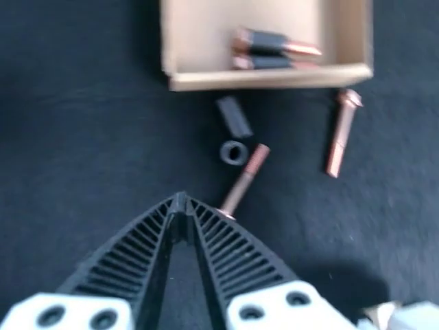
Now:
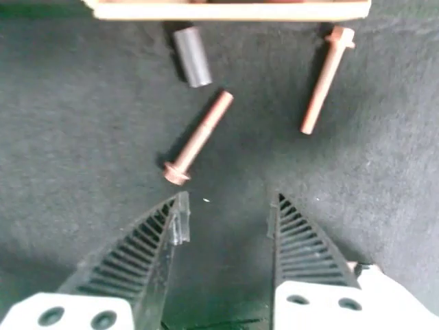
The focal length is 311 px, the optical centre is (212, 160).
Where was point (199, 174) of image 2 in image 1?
[242, 217]
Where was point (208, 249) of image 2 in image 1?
hidden
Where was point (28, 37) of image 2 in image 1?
[106, 112]
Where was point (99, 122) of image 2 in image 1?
[158, 176]
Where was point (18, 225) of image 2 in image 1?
hidden
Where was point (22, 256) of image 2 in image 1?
hidden
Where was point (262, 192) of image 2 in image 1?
[300, 233]
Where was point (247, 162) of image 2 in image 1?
[284, 205]
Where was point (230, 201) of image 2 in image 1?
[272, 243]
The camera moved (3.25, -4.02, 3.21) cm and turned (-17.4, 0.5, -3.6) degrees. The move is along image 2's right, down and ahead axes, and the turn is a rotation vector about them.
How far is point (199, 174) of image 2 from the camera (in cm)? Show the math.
In image 1: (242, 217)
Lens distortion: small
Without the rotation = (242, 217) rotated by (17.4, -0.5, 3.6) degrees = (238, 123)
Shift in y = 123 - 174 = -51 px
Pixels from centre = 123 - 160 = -37 px
Depth = (focal length × move down - pixels from centre × move ahead) / shift = (311 × (-4.02) - (-37) × 3.21) / (-51) = (-1250.22 - (-118.77)) / (-51) = -1131.45 / (-51) = 22.2 cm
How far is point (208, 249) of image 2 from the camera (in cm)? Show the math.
In image 1: hidden, so can't triangulate
Depth ≈ 25.0 cm
